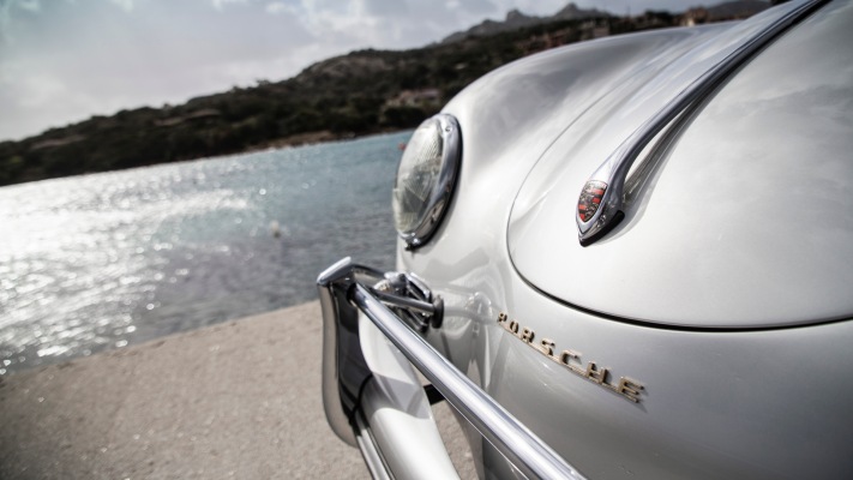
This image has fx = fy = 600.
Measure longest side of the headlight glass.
7.1 in
